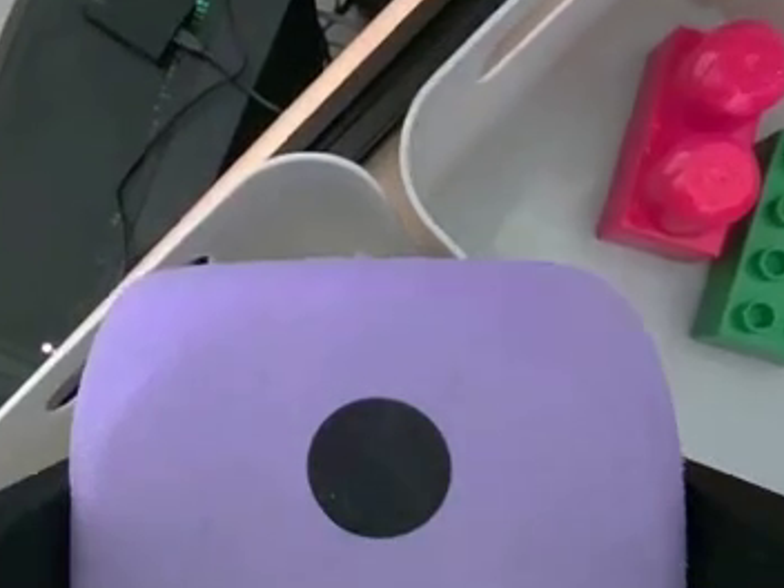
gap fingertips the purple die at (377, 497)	0.023 m.
